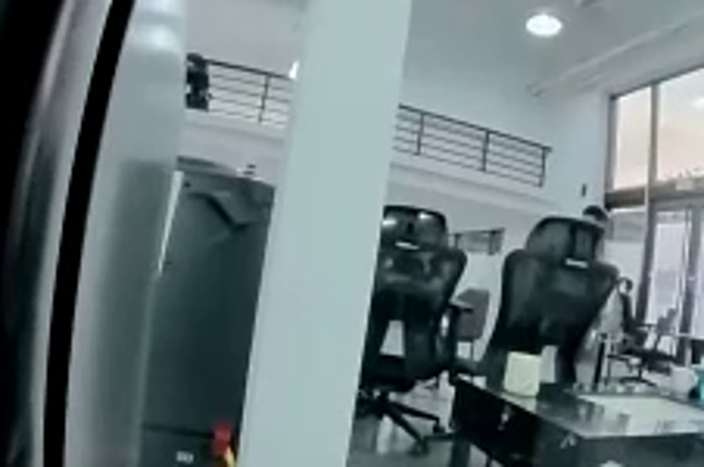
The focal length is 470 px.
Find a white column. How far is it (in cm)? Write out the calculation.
Pixel: (353, 163)
Edges: (292, 112), (394, 127)
Size in pixels = sqrt((394 - 292)^2 + (127 - 112)^2) = 103 px
Physical size: about 21.7 cm
Depth = focal length * physical size / size in pixels = 470 * 21.7 / 103 = 99.0 cm
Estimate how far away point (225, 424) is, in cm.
132.3
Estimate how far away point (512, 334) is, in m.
1.806
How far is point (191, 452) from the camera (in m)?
1.303
